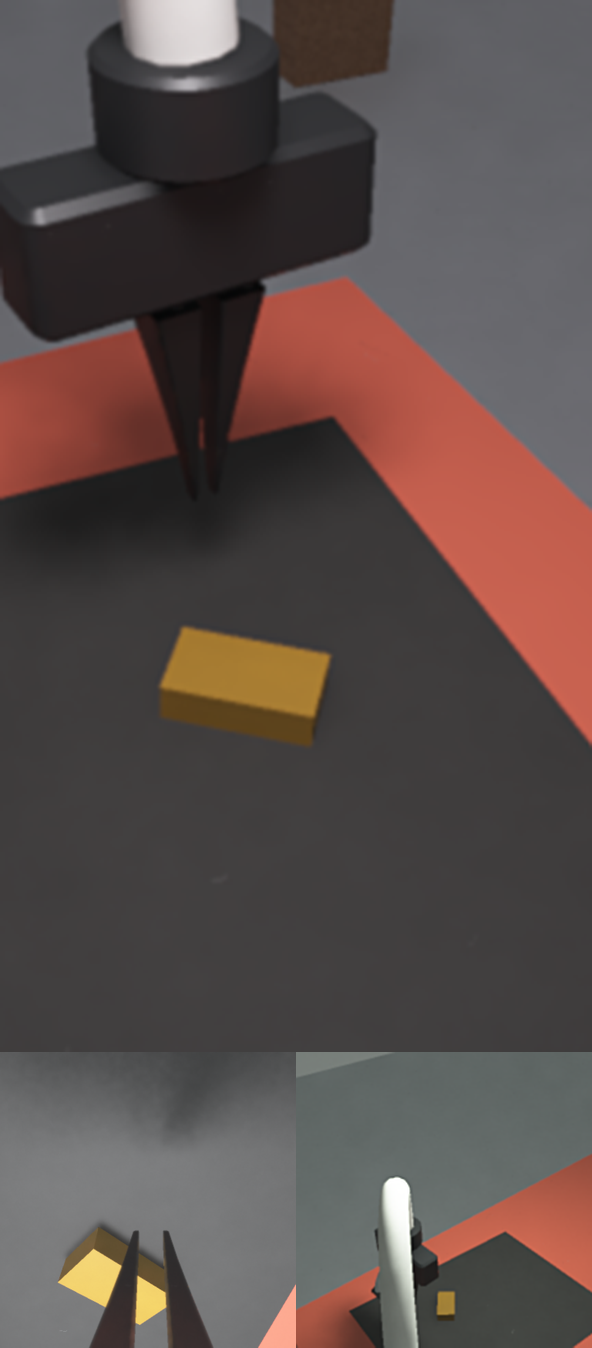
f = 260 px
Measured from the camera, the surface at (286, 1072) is 128 millimetres away.
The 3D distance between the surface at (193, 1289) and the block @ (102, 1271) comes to 85 millimetres.
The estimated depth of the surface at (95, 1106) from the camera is 135 millimetres.
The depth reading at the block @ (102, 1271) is 169 millimetres.
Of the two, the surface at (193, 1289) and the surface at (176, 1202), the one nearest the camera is the surface at (176, 1202).
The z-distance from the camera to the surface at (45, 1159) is 150 millimetres.
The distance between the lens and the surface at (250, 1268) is 201 millimetres.
